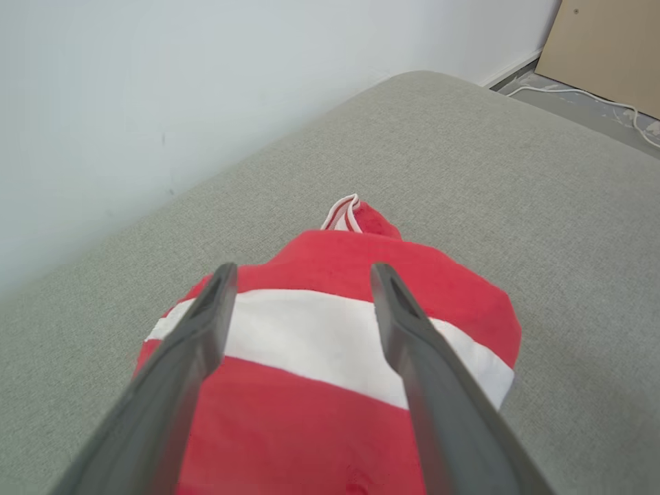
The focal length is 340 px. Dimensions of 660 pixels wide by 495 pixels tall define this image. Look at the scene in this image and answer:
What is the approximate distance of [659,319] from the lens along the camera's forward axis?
0.290 m

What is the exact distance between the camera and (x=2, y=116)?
1.033 ft

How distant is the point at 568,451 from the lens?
23.0 centimetres

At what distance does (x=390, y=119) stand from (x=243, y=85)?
229 mm

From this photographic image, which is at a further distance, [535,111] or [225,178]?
[535,111]

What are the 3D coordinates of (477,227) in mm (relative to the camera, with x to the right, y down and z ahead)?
(139, -19, 329)

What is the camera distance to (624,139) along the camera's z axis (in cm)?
108.5

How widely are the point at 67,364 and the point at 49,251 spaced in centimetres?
27.3

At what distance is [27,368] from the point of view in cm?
24.6

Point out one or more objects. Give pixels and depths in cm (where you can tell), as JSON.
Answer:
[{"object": "wooden panel", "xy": [653, 61], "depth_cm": 106.1}, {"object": "garment", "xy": [302, 330]}]

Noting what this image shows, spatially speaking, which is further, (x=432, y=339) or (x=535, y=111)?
(x=535, y=111)

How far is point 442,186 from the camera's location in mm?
361

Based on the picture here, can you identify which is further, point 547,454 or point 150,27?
point 150,27

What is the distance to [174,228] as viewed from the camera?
1.128 feet

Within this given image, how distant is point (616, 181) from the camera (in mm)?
382

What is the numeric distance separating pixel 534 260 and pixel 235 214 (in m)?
0.287

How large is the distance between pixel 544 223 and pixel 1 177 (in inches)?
23.21

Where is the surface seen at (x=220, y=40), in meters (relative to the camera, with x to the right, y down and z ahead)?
(-0.148, -0.281, 0.432)
